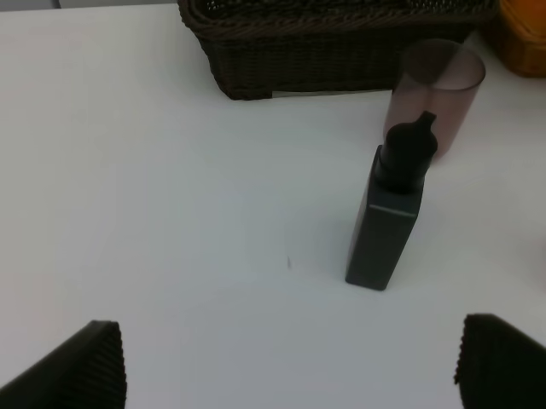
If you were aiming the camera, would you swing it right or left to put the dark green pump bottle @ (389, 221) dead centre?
Right
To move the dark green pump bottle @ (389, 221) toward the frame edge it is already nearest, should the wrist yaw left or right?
Left
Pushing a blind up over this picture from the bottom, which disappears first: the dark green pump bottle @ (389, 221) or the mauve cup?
The dark green pump bottle
